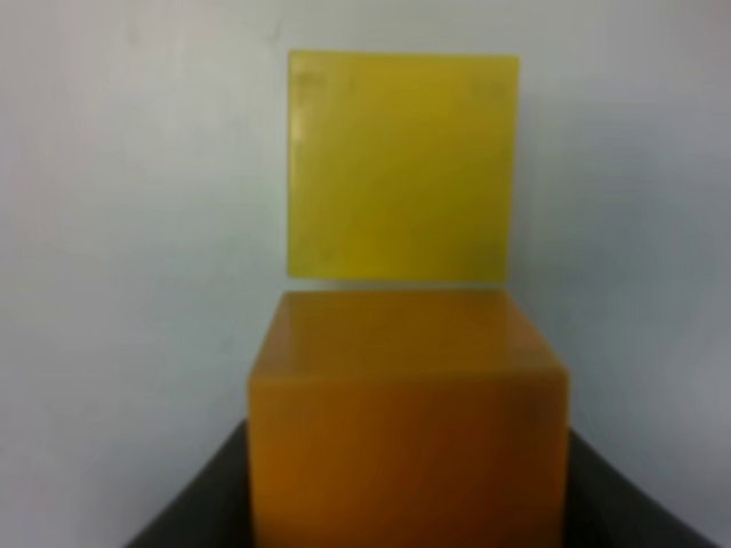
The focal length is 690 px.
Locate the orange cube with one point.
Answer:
(406, 422)

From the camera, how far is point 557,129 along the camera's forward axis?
16.1 cm

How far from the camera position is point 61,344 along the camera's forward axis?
164mm

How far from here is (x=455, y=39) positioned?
6.21 inches

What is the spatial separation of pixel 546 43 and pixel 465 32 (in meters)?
0.019

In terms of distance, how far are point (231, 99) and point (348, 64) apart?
0.049 meters

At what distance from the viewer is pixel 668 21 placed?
0.515 ft

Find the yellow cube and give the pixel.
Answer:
(401, 166)

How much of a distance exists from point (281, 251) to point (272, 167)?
0.065 ft

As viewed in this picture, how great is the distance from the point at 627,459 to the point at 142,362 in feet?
0.405

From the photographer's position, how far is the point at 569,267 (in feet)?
0.550

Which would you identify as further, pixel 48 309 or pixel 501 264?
pixel 48 309

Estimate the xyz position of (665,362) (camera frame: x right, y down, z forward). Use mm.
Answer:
(75, 21, 172)

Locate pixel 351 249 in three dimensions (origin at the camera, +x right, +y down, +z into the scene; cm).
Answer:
(-0.2, -0.5, 12.2)

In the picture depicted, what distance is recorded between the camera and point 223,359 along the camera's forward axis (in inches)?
6.55

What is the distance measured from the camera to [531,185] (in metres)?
0.163

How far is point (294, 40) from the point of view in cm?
15.6

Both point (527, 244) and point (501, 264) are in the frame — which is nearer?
point (501, 264)
